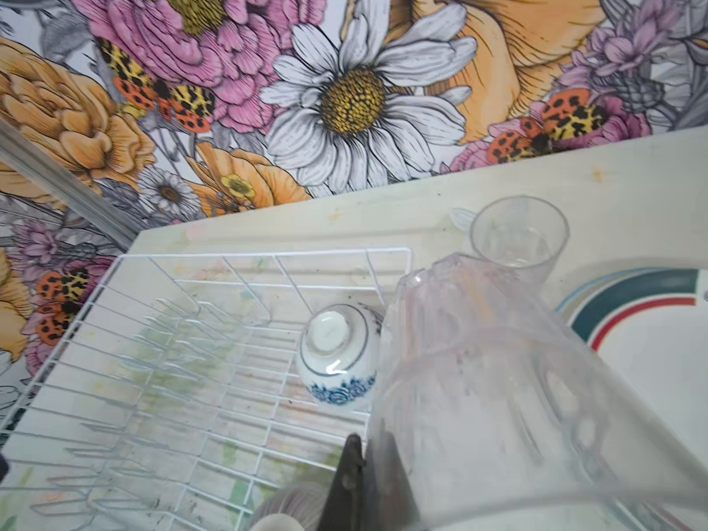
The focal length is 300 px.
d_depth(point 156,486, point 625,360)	13.1 centimeters
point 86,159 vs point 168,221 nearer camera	Point 86,159
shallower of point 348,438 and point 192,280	Point 348,438
